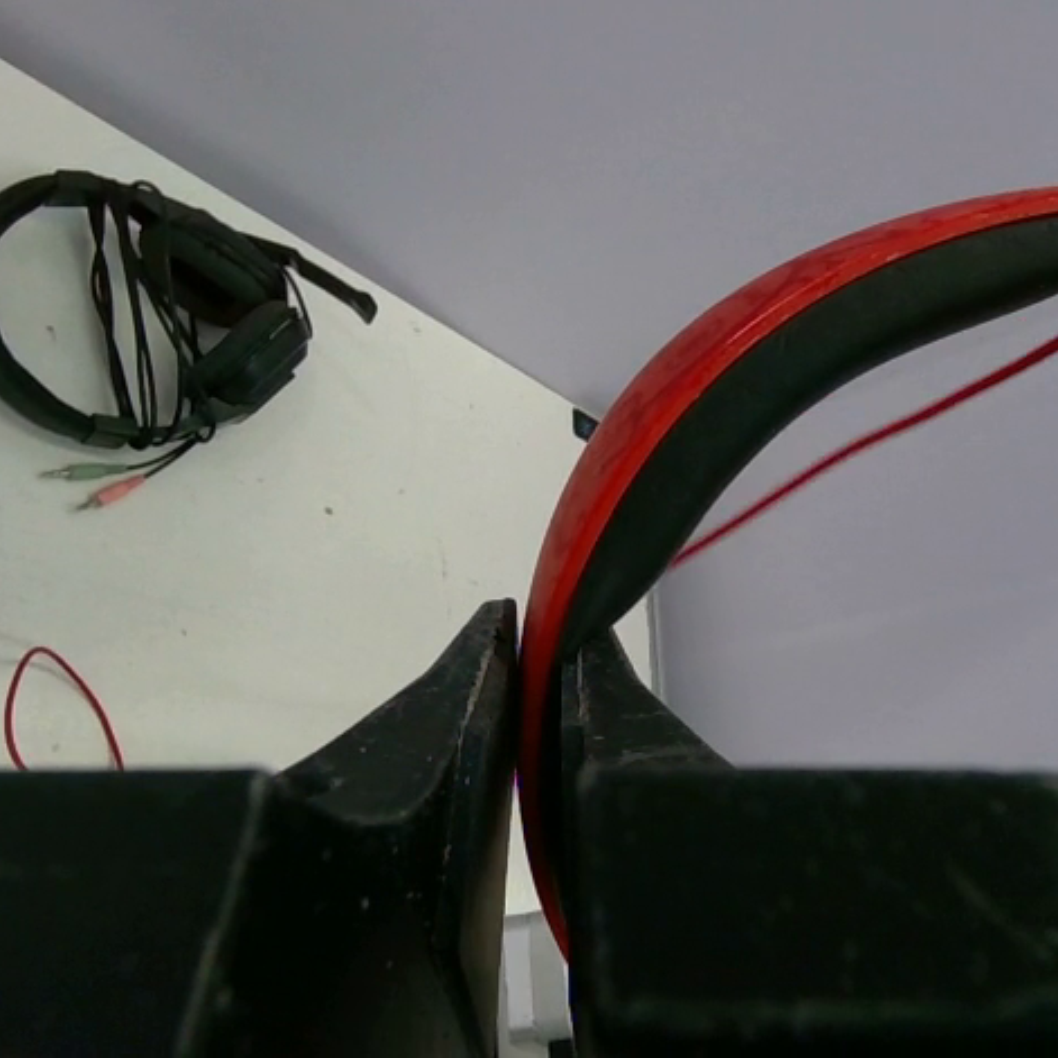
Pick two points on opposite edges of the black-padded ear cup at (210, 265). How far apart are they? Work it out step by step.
True size ≈ 5.8 cm
Opposite edges: (177, 302), (239, 233)
Size in pixels = √((239 − 177)² + (302 − 233)²) = 93 px
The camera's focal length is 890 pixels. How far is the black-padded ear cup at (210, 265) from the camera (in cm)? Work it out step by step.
Distance = focal length × true size ÷ size in pixels = 890 × 5.8 ÷ 93 = 55.5 cm
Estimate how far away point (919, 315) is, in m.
0.112
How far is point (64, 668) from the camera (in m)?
0.473
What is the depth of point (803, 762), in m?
0.836
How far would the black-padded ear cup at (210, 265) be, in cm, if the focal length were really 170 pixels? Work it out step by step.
Distance = focal length × true size ÷ size in pixels = 170 × 5.8 ÷ 93 = 10.6 cm
